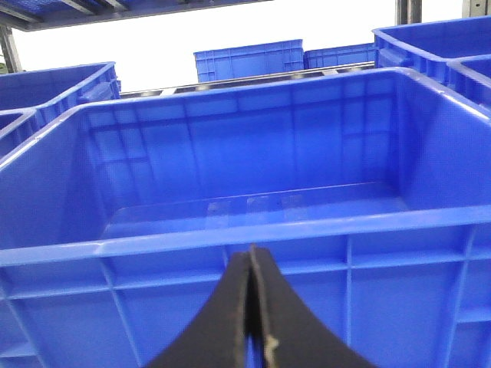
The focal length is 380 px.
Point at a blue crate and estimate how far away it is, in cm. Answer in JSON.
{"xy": [281, 57], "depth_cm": 151.2}
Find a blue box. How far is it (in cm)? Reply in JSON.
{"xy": [362, 53], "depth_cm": 186.1}
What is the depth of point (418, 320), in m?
0.239
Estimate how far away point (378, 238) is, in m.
0.208
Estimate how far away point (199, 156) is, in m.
0.523
